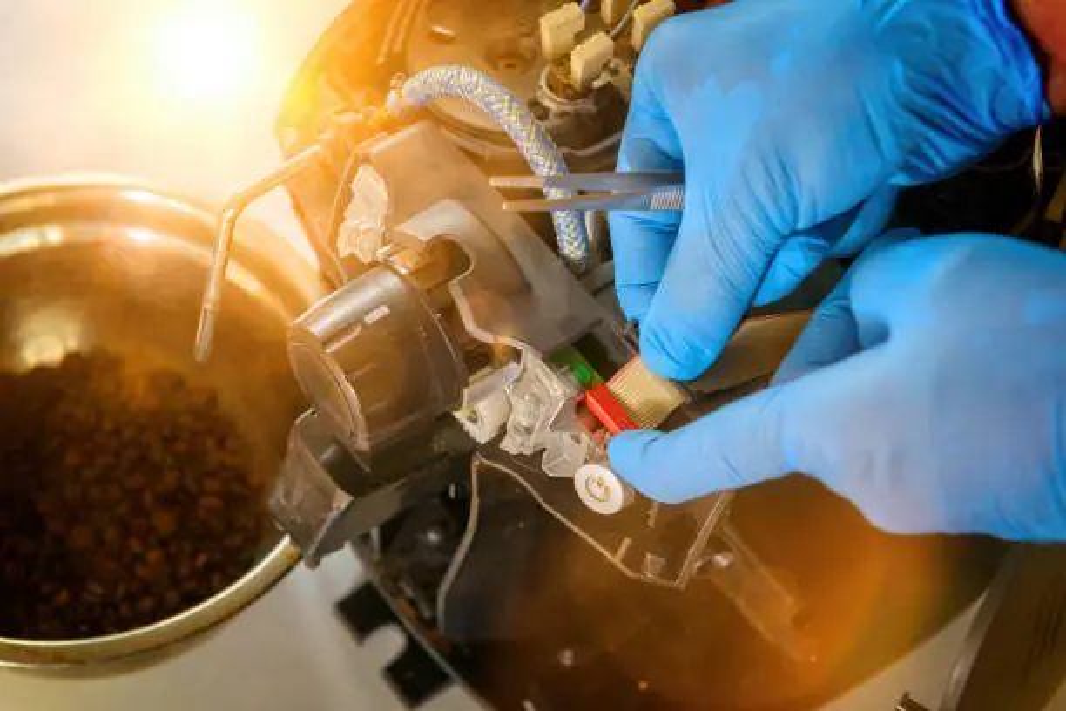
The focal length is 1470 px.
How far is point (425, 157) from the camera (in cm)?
39.5
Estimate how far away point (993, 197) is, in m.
0.443
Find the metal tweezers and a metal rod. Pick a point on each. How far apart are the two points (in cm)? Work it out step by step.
Metal tweezers: pixel (600, 190), depth ≈ 37.5 cm
Metal rod: pixel (227, 239), depth ≈ 42.8 cm
Offset in the image plane ≈ 10.7 cm
Depth offset = 42.8 - 37.5 = 5.3 cm
Straight-line distance = sqrt(offset in the image plane^2 + depth offset^2) = sqrt(10.7^2 + 5.3^2) = 11.9 cm
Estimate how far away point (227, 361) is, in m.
0.538
